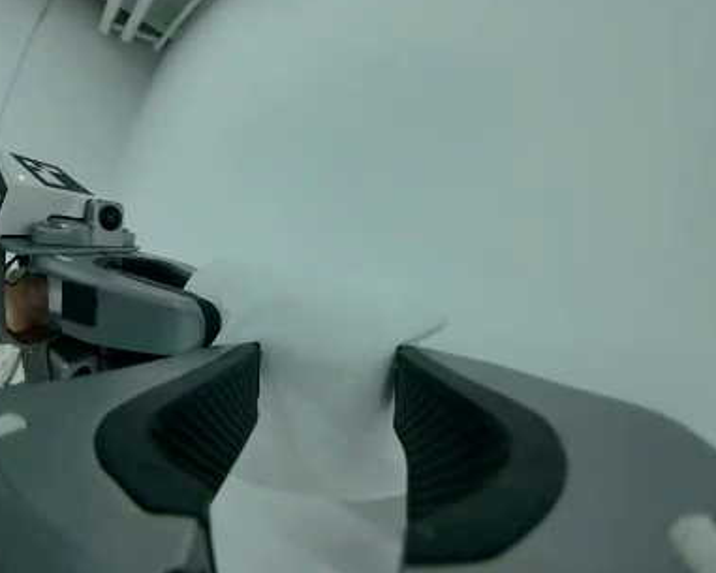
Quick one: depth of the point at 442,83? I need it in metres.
Somewhere near 0.212 metres.
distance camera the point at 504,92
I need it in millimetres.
Roughly 184 millimetres.
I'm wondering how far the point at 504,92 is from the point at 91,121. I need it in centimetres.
It's about 223.6 centimetres.
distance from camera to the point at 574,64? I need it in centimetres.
Roughly 15.1 centimetres.
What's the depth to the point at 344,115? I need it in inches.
That's 10.6 inches.
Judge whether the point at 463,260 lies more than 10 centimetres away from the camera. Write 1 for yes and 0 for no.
1
